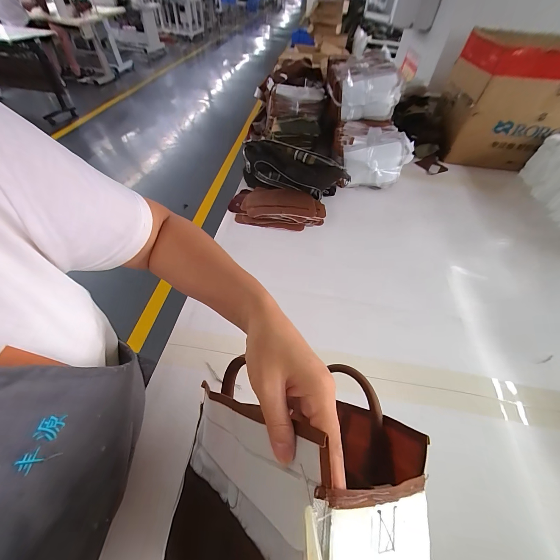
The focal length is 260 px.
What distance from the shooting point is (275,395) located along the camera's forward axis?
0.619 feet

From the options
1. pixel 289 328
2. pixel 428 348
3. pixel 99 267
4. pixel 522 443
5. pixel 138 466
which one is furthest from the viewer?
pixel 428 348

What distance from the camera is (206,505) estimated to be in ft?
0.891

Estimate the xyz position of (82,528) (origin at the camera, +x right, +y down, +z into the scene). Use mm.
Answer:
(-164, 206, 214)

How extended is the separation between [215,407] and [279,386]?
13.4 centimetres

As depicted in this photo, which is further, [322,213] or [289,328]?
[322,213]

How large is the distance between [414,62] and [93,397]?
68.32 inches

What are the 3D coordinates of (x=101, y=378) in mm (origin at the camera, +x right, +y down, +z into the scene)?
(-142, 78, 204)

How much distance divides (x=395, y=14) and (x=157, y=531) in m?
1.687

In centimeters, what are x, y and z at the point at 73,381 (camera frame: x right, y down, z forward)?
(-14.9, 7.3, 18.6)

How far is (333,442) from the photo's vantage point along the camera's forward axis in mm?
175

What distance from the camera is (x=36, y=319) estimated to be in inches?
7.06

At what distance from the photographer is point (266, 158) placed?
2.321ft

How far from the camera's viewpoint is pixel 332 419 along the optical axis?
0.591 ft

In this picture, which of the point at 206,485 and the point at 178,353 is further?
the point at 178,353

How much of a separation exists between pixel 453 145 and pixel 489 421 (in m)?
0.904

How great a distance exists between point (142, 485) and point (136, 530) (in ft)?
0.151

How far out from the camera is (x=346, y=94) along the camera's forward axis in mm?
797

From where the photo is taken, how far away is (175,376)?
0.441 metres

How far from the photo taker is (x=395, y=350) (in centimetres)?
52.8

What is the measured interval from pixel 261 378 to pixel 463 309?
55.9 cm

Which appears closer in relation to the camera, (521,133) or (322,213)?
(322,213)

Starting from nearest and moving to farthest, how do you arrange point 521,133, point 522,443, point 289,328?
point 289,328
point 522,443
point 521,133
